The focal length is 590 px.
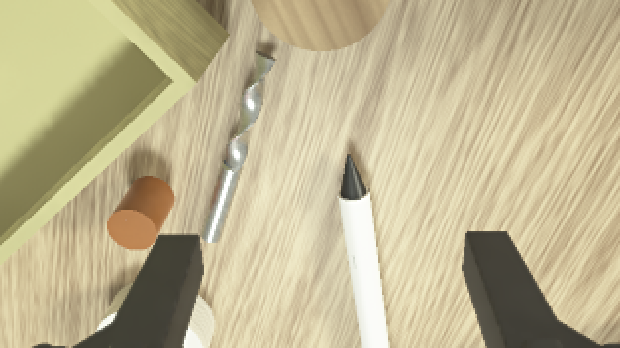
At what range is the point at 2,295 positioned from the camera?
0.908 ft

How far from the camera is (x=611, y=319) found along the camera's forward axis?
253 millimetres

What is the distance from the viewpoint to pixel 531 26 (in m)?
0.192

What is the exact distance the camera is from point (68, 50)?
0.681ft

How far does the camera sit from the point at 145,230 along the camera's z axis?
0.220 meters

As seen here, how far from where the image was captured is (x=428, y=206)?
23.2 cm

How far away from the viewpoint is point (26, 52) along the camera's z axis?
0.210 m

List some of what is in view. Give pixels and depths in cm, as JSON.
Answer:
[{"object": "marker", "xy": [367, 283], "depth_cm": 23.9}]
